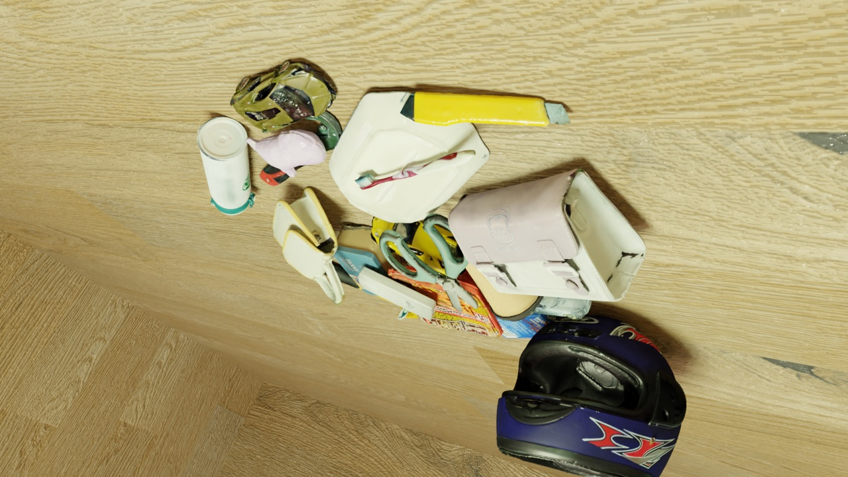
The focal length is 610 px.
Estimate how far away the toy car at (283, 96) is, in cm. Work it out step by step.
Opposite edges: (236, 111), (326, 75)
Actual size across the view: about 11.4 cm
Size in pixels = sqrt((326 - 236)^2 + (111 - 75)^2) = 97 px
Depth = focal length * actual size / size in pixels = 610 * 11.4 / 97 = 71.7 cm
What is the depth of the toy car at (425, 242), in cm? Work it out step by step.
Opposite edges: (372, 219), (465, 267)
Actual size across the view: about 15.2 cm
Size in pixels = sqrt((465 - 372)^2 + (267 - 219)^2) = 105 px
Depth = focal length * actual size / size in pixels = 610 * 15.2 / 105 = 88.3 cm
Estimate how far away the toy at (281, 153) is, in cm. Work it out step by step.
Opposite edges: (246, 140), (325, 157)
Actual size across the view: about 10.4 cm
Size in pixels = sqrt((325 - 246)^2 + (157 - 140)^2) = 81 px
Depth = focal length * actual size / size in pixels = 610 * 10.4 / 81 = 78.3 cm
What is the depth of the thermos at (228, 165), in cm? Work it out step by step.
Opposite edges: (217, 117), (239, 213)
Actual size across the view: about 15.1 cm
Size in pixels = sqrt((239 - 217)^2 + (213 - 117)^2) = 98 px
Depth = focal length * actual size / size in pixels = 610 * 15.1 / 98 = 94.0 cm
